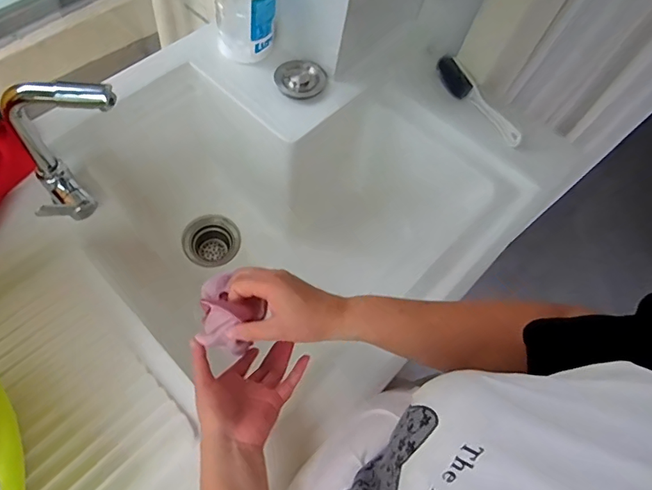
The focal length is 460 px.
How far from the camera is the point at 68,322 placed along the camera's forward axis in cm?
59.4

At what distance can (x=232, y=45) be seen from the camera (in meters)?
0.739

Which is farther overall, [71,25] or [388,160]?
[71,25]

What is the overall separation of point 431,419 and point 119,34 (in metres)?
1.337

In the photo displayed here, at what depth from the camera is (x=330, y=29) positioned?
71.9 cm

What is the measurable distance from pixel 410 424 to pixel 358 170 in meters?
0.644

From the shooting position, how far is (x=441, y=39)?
82.6 cm

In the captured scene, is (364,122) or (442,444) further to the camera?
(364,122)

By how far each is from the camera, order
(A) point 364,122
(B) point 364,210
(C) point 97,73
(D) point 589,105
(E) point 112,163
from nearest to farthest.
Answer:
(E) point 112,163 → (A) point 364,122 → (B) point 364,210 → (D) point 589,105 → (C) point 97,73

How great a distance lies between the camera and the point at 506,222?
0.811m

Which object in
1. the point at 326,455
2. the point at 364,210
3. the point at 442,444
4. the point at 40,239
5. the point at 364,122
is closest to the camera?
the point at 442,444

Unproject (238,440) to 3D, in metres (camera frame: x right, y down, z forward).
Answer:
(-0.085, 0.188, 0.448)

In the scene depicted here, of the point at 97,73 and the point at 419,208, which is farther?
the point at 97,73

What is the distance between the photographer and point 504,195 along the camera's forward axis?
78.5 cm

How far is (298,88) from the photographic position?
743 millimetres

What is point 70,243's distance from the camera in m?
0.622

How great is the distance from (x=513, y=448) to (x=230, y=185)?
2.466ft

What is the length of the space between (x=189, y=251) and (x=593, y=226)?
5.711ft

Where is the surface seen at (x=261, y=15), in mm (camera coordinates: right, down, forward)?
(-98, -351, 677)

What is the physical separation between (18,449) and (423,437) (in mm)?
349

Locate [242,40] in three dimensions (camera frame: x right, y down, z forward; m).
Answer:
(-0.136, -0.334, 0.722)

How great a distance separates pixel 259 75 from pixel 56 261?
43.4 centimetres

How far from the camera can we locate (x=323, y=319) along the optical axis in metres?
0.458
